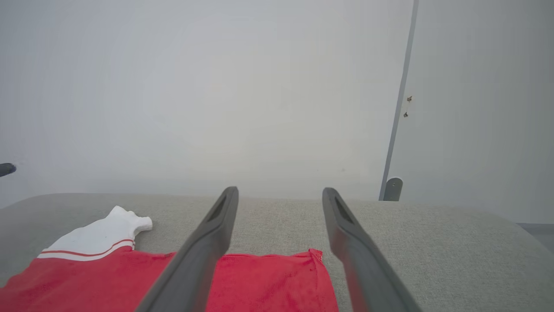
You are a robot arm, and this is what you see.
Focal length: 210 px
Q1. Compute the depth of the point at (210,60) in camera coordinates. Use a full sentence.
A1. Relative to the camera, the point at (210,60) sits at a depth of 465 mm.

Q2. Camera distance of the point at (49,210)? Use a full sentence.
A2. The point at (49,210) has a depth from the camera of 449 mm.

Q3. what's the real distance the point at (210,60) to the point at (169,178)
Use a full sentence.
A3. A string stretched from the point at (210,60) to the point at (169,178) would measure 373 mm.

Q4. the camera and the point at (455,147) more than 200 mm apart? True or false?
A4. True.

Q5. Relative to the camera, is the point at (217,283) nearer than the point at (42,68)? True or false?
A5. True.

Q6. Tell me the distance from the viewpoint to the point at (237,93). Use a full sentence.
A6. The point at (237,93) has a depth from the camera of 498 mm.

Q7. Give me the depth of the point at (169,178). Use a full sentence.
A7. The distance between the lens and the point at (169,178) is 644 mm.

